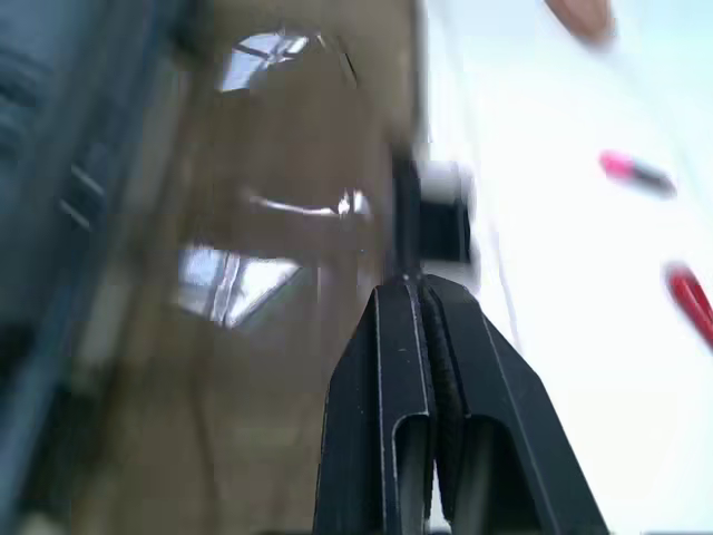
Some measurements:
lens-to-spot at x=439, y=426 distance ... 64mm
the spot at x=498, y=265 distance from lens ... 239mm
proximity winner the spot at x=469, y=346 vs the spot at x=677, y=310 ... the spot at x=469, y=346
